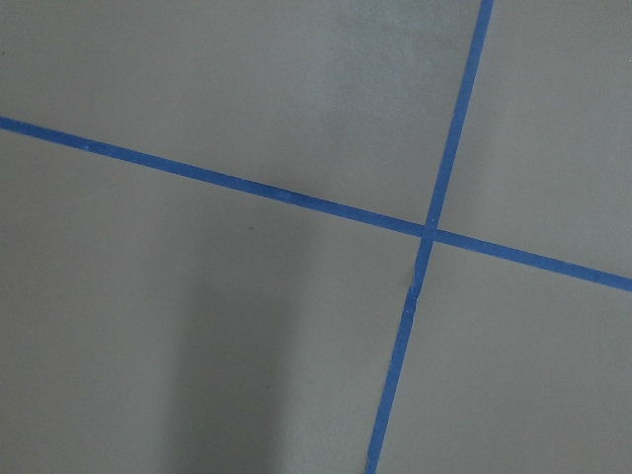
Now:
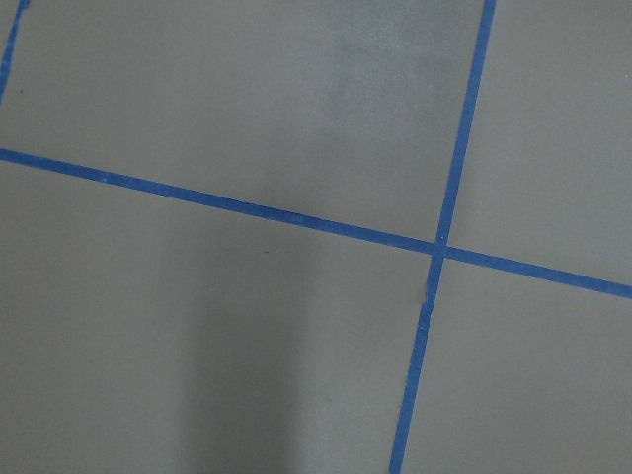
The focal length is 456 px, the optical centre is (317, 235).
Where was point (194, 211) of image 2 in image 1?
[178, 184]
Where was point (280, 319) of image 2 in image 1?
[264, 297]
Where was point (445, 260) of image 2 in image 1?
[435, 243]
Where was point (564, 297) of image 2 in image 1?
[554, 286]
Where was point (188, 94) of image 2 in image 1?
[176, 61]
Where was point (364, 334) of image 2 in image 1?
[349, 316]
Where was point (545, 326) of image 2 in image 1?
[534, 314]
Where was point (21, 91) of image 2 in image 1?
[2, 52]
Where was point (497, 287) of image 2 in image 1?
[486, 273]
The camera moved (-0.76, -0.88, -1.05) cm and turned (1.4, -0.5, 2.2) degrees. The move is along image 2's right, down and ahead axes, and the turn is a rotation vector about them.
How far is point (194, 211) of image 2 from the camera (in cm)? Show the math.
Same point in image 1: (178, 184)
Lens distortion: small
With the camera's turn undone = (178, 184) rotated by (-1.4, 0.5, -2.2) degrees = (181, 201)
Parallax in x = 181 - 194 = -13 px
Pixels from centre = 181 - 317 = -136 px
Depth = (focal length · move right - pixels from centre · move ahead) / parallax = (456 · (-0.76) - (-136) · (-1.05)) / (-13) = (-346.56 - 142.8) / (-13) = -489.36 / (-13) = 37.6 cm
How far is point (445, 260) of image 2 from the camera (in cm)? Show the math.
Same point in image 1: (435, 243)
Lens distortion: small
With the camera's turn undone = (435, 243) rotated by (-1.4, 0.5, -2.2) degrees = (440, 250)
Parallax in y = 250 - 260 = -10 px
Pixels from centre = 250 - 235 = 15 px
Depth = (focal length · move down - pixels from centre · move ahead) / parallax = (456 · (-0.88) - 15 · (-1.05)) / (-10) = (-401.28 - (-15.75)) / (-10) = -385.53 / (-10) = 38.6 cm
